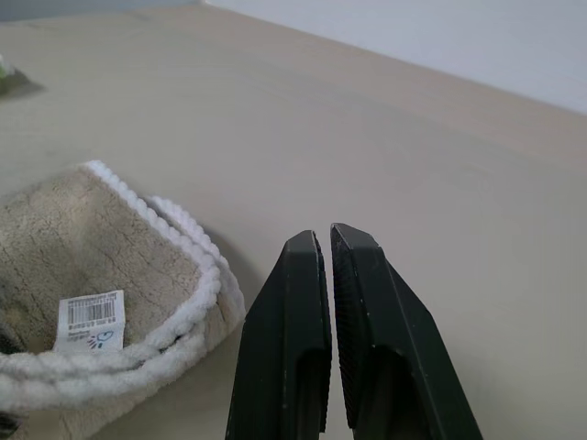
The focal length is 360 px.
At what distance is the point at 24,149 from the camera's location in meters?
0.314

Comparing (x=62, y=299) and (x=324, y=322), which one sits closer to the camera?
(x=324, y=322)

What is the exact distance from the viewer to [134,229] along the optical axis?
19.5cm

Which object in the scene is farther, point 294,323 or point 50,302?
point 50,302

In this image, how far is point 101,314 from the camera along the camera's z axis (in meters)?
0.165

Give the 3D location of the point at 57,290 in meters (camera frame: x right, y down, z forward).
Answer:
(-0.114, 0.035, 0.175)

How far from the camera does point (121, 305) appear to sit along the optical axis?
168 millimetres

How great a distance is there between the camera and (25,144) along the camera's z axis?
323 mm

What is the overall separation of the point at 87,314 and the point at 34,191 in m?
0.092

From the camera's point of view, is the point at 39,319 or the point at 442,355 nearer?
the point at 442,355

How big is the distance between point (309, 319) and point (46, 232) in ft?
0.610

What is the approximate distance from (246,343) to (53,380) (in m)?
0.085

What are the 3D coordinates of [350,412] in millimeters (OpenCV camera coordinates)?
(12, 37, 70)

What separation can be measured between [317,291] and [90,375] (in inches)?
3.79

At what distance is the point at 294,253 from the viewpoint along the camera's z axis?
0.256ft

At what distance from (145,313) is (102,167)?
10.6 centimetres

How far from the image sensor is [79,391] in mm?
111

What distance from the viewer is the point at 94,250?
0.616 feet

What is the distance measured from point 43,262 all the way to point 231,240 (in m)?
0.099

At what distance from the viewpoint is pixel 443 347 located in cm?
6.2

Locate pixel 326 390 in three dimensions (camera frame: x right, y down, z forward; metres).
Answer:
(0.006, 0.030, 0.063)
